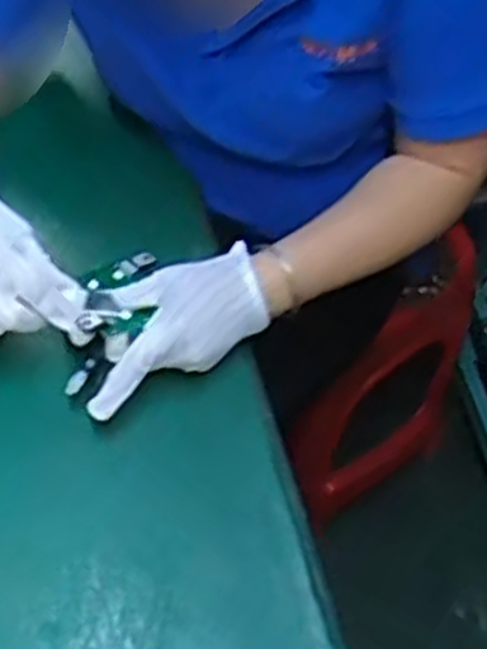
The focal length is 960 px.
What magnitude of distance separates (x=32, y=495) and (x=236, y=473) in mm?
159

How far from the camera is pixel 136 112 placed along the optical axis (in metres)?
0.900

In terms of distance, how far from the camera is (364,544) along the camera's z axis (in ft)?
4.651

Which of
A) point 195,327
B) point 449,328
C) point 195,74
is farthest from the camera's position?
point 449,328

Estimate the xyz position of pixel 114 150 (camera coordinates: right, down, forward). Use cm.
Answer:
(-12.9, -17.0, 97.7)

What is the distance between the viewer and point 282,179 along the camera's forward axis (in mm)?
887

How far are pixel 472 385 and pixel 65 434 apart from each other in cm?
90.8

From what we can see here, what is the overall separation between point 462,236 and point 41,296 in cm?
60.0

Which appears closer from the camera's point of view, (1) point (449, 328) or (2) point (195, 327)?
(2) point (195, 327)

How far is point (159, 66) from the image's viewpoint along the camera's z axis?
83.5 centimetres

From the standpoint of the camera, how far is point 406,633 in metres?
1.391

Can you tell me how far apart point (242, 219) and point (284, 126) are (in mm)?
106

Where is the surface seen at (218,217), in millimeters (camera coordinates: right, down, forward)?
(-24, -96, 911)

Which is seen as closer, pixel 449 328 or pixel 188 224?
pixel 188 224

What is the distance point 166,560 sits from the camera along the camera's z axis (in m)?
0.702

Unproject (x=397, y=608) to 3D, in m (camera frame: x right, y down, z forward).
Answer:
(0.228, 0.419, 1.402)

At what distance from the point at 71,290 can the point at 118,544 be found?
19.8 cm

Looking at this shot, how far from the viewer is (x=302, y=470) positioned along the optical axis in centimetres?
136.7

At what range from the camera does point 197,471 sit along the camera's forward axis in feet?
2.415

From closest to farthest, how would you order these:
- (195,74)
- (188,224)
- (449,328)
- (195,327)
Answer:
1. (195,327)
2. (195,74)
3. (188,224)
4. (449,328)

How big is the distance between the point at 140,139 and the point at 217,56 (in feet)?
0.498

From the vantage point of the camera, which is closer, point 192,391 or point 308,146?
point 192,391

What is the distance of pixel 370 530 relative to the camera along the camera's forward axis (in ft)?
4.650
